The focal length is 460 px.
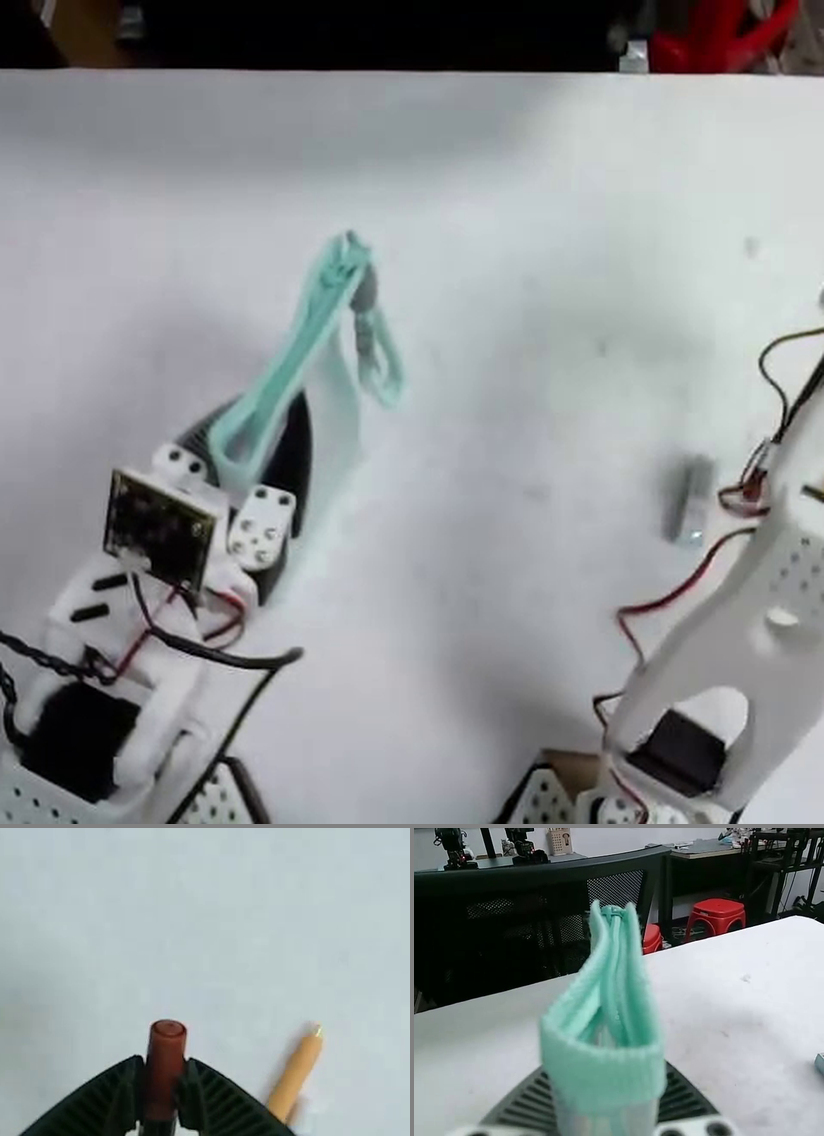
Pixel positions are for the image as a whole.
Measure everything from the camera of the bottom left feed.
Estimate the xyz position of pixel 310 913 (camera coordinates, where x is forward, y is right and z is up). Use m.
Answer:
(0.224, 0.050, 0.032)

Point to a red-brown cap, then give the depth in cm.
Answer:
(165, 1051), 12.7 cm

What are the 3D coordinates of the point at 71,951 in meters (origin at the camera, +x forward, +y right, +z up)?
(0.223, -0.065, 0.015)

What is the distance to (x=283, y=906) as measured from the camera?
0.732 feet

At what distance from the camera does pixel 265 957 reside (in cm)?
22.5

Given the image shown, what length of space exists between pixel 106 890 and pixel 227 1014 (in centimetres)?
8.3

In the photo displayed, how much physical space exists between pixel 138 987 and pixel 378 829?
5.21 inches

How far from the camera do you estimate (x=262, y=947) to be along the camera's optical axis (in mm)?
225

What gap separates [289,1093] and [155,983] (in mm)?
85

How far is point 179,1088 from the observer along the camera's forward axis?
12.9cm

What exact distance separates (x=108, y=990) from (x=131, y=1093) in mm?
112

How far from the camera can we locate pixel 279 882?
8.75 inches

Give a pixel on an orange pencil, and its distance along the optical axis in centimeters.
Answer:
(295,1073), 22.6 centimeters

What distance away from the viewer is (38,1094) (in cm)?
22.8

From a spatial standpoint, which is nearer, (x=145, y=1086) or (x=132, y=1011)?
(x=145, y=1086)

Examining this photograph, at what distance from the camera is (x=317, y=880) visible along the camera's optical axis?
0.730 feet

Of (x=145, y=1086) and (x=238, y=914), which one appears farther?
(x=238, y=914)

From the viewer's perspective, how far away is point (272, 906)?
0.22 m
